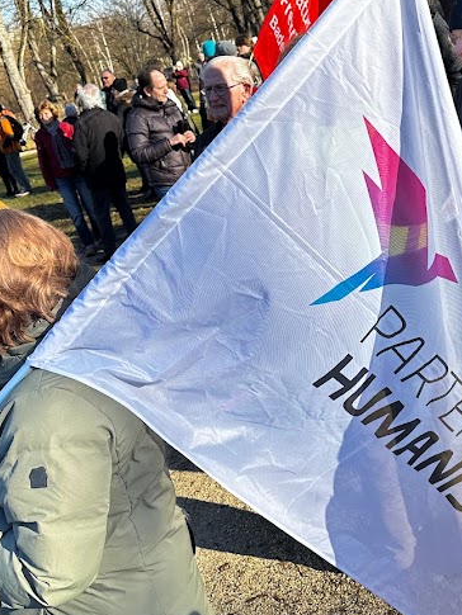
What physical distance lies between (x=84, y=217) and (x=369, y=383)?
914 cm

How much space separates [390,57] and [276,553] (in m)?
2.61

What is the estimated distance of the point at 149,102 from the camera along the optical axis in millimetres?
7439

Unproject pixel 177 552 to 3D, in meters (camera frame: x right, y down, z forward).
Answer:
(-0.12, 0.57, 1.83)

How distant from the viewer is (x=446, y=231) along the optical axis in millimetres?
1646

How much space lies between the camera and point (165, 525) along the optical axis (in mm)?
1804

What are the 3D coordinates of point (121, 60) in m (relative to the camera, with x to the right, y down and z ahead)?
(-8.95, -20.36, 63.38)

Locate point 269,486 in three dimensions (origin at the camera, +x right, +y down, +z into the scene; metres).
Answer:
(0.10, 0.43, 1.87)

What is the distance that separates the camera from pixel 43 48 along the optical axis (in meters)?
43.2

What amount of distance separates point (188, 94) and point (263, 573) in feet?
61.3

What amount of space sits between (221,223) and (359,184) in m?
0.32

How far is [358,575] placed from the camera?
1.98 m

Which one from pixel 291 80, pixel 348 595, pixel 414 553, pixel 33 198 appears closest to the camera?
pixel 291 80

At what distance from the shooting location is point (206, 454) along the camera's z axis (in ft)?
5.88

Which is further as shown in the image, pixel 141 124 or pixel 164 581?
pixel 141 124

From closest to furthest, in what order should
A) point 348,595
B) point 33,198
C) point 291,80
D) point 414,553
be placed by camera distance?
point 291,80, point 414,553, point 348,595, point 33,198

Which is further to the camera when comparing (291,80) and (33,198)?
(33,198)

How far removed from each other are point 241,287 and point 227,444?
0.39 meters

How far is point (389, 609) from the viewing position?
3.04 m

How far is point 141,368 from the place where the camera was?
5.50 ft

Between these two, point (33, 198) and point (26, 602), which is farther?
point (33, 198)

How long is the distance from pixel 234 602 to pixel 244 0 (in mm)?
27238

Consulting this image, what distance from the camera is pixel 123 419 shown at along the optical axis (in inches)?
65.8
